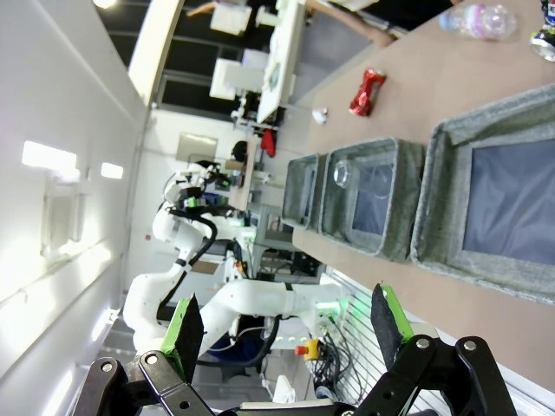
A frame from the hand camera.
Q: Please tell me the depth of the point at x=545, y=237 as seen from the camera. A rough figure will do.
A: ~28cm
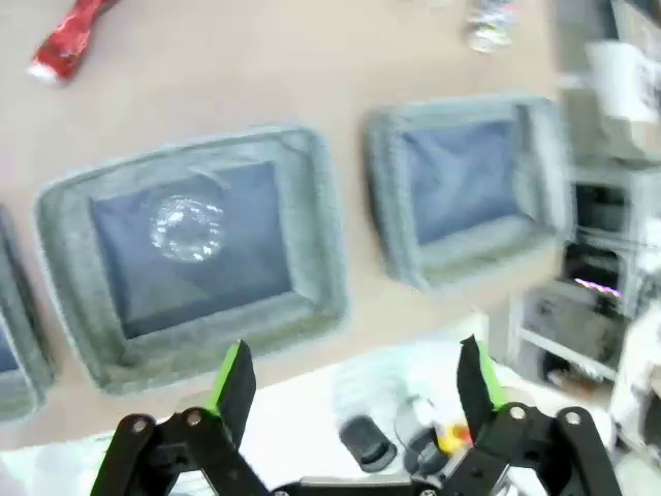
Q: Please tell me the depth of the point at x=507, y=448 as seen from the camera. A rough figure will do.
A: ~9cm
